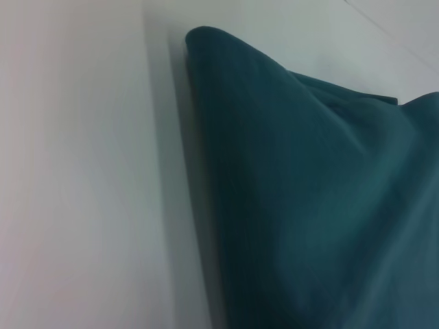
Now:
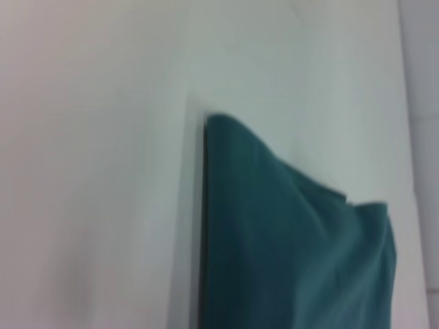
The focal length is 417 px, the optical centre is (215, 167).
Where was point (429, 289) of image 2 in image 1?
out of view
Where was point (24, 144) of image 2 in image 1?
out of view
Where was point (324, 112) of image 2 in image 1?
[313, 47]
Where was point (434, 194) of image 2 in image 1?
out of view
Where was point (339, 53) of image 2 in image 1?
out of view
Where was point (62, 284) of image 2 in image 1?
out of view
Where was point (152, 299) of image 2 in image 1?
out of view
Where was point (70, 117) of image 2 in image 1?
out of view
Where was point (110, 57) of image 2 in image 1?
out of view
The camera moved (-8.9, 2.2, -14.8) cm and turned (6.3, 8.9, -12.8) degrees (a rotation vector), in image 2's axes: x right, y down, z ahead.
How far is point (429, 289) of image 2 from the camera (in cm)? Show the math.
In image 1: out of view, so can't triangulate
Depth by eye ≈ 85.4 cm
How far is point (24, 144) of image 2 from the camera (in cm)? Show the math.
In image 1: out of view, so can't triangulate
Depth by eye ≈ 17.5 cm
